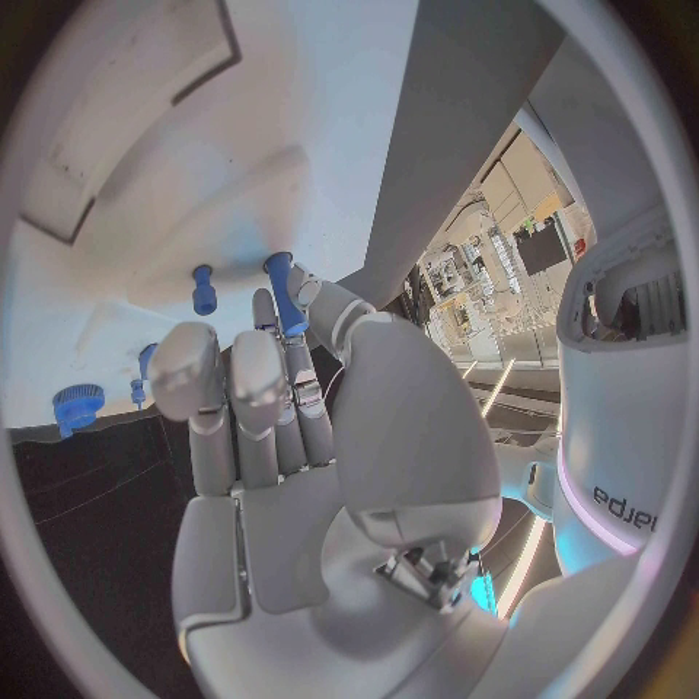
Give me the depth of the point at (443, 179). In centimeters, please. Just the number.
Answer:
13.8
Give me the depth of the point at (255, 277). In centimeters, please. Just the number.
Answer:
12.9
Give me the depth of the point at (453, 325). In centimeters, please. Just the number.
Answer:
309.3
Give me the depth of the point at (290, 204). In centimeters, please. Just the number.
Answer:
9.4
